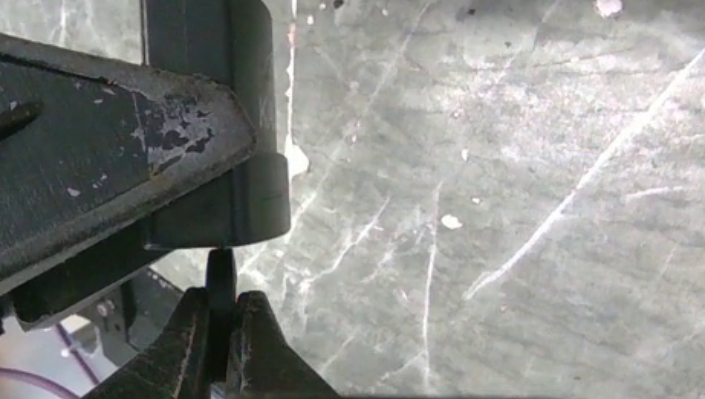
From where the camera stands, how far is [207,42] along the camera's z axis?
11.6 cm

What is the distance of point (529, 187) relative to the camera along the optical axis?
23.6 cm

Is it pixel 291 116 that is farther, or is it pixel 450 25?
pixel 291 116

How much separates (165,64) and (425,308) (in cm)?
19.5

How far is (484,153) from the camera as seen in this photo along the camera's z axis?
242 millimetres

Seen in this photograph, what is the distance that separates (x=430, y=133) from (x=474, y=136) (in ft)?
0.059

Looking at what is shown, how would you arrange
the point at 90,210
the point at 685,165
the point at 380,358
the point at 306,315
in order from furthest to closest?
the point at 306,315
the point at 380,358
the point at 685,165
the point at 90,210

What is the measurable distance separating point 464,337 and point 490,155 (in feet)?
0.268

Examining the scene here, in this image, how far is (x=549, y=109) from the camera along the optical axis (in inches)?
8.73

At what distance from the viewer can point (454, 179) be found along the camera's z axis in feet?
0.832

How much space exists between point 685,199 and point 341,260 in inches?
5.74

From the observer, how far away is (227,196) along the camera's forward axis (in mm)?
117

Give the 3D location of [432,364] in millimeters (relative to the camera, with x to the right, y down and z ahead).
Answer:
(34, 73, 297)

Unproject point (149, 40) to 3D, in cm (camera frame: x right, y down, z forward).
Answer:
(-3.6, -2.9, 11.6)

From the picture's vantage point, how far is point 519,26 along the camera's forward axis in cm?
21.7

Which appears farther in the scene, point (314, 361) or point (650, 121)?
point (314, 361)

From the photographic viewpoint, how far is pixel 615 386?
0.244 m

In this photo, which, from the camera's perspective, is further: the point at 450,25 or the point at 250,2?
the point at 450,25

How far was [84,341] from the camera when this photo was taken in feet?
1.776

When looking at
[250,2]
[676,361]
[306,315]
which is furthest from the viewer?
[306,315]

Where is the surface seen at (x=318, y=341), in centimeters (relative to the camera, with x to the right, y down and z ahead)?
(-1.8, 7.3, 34.2)
